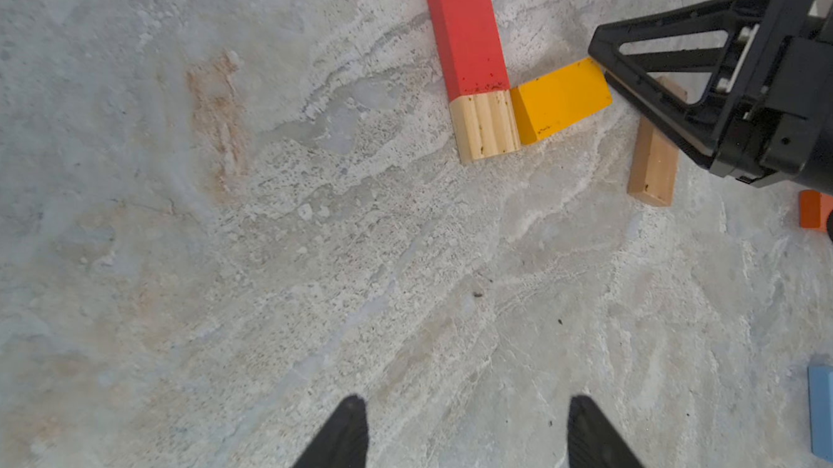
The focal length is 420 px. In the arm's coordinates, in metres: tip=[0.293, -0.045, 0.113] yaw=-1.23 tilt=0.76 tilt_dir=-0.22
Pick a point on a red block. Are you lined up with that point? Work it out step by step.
Red block: pixel (468, 46)
Spot straight below the gripper: (368, 330)
Gap right in the image ≈ 0.041 m
Gap up in the image ≈ 0.124 m
Image right, in the arm's axes = (cos(yaw), sin(yaw)) = (cos(-1.23), sin(-1.23)) = (0.334, -0.942)
Image up, in the arm's axes = (-sin(yaw), cos(yaw)) = (0.942, 0.334)
Move = gap right × image right + gap up × image up = 0.041 × (0.334, -0.942) + 0.124 × (0.942, 0.334) = (0.131, 0.003) m
New position = tip + move = (0.293, -0.045) + (0.131, 0.003) = (0.424, -0.042) m
Length of the move = √(0.131² + 0.003²) = 0.131 m
Lined up (within 0.02 m)? 0.131 ≥ 0.02, so no
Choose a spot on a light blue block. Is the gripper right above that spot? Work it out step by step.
Light blue block: pixel (830, 403)
Spot straight below the gripper: (368, 330)
Gap right in the image ≈ 0.349 m
Gap up in the image ≈ -0.079 m
Image right, in the arm's axes = (cos(yaw), sin(yaw)) = (cos(-1.23), sin(-1.23)) = (0.334, -0.942)
Image up, in the arm's axes = (-sin(yaw), cos(yaw)) = (0.942, 0.334)
Move = gap right × image right + gap up × image up = 0.349 × (0.334, -0.942) + (-0.079) × (0.942, 0.334) = (0.042, -0.355) m
New position = tip + move = (0.293, -0.045) + (0.042, -0.355) = (0.335, -0.400) m
Length of the move = √(0.042² + (-0.355)²) = 0.357 m
Lined up (within 0.02 m)? 0.357 ≥ 0.02, so no
